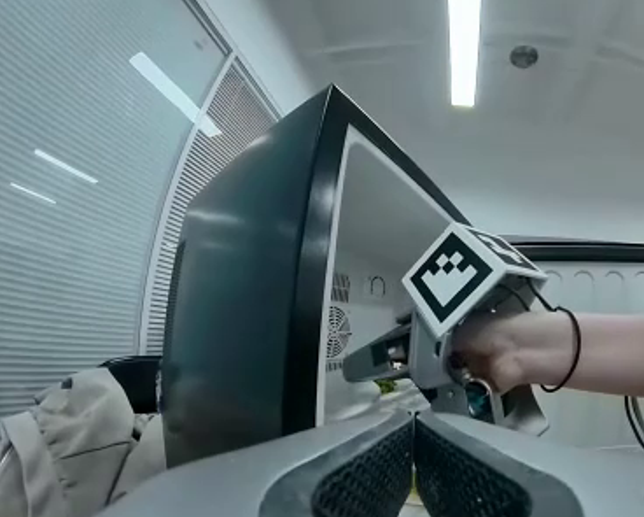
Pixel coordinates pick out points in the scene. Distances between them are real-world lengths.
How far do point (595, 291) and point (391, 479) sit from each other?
47.4 centimetres

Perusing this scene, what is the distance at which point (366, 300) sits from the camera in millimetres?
488

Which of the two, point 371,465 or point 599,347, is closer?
point 371,465

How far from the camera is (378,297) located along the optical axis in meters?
0.514

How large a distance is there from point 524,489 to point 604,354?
0.151 m

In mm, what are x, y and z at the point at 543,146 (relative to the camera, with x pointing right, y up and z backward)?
(2615, 1501, -2391)

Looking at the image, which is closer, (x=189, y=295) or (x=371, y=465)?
(x=371, y=465)

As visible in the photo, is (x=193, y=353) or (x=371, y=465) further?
(x=193, y=353)

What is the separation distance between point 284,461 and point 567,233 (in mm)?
3375

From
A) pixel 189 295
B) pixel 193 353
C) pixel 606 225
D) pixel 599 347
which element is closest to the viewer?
pixel 599 347

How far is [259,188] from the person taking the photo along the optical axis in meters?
0.208

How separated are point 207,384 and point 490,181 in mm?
3303

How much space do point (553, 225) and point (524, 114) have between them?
55.87 inches

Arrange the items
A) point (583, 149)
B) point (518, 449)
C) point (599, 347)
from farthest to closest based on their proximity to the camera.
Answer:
1. point (583, 149)
2. point (599, 347)
3. point (518, 449)

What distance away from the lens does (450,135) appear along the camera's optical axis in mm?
2950

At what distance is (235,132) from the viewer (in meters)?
1.536

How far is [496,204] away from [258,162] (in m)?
3.091

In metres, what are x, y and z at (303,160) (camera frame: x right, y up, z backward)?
(-0.013, 0.062, -0.170)

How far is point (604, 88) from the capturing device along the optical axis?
1.506m

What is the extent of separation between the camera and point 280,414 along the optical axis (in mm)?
133

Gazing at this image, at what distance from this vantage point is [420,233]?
13.49 inches

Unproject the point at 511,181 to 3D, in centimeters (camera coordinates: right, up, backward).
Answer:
(214.4, 97.0, -249.6)

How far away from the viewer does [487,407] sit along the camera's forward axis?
141mm
